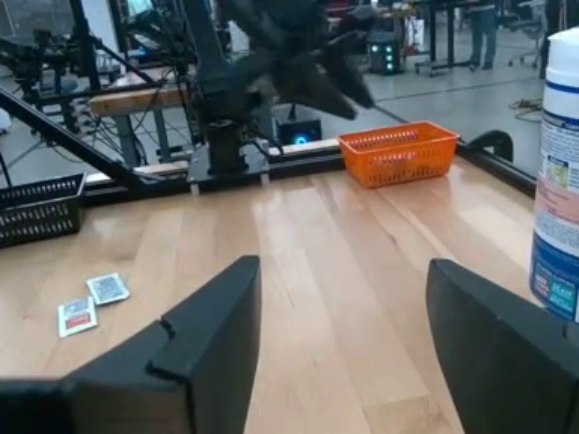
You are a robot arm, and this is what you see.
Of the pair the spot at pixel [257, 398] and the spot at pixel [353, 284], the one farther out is the spot at pixel [353, 284].
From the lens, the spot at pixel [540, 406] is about 6 cm away.
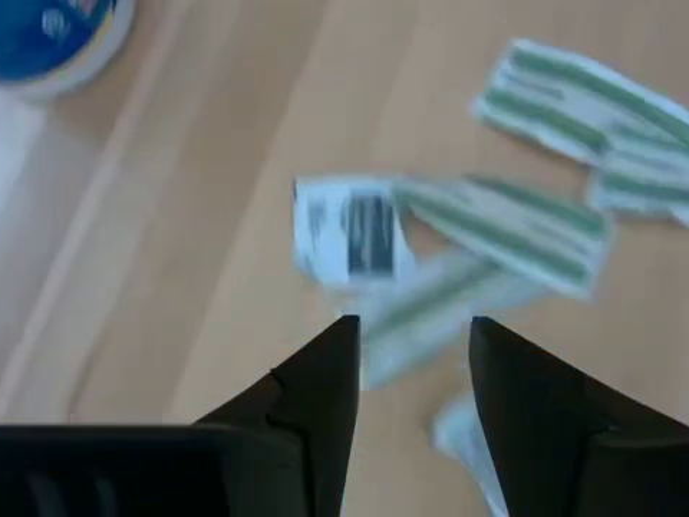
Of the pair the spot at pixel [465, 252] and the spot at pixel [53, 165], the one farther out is the spot at pixel [53, 165].
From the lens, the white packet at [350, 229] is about 20 cm away.
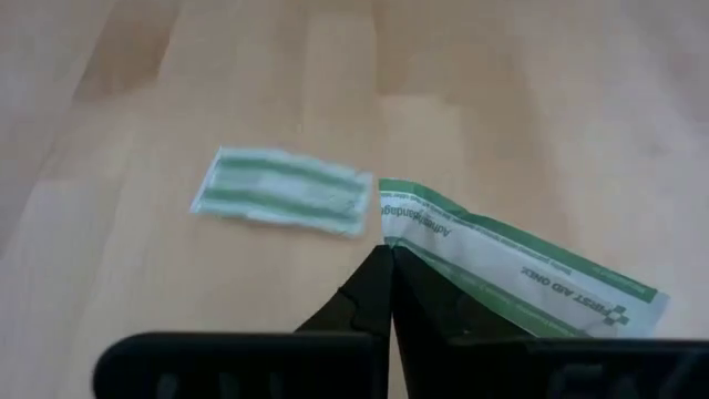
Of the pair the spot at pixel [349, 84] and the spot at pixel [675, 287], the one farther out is the spot at pixel [349, 84].
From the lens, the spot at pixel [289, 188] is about 19 cm away.
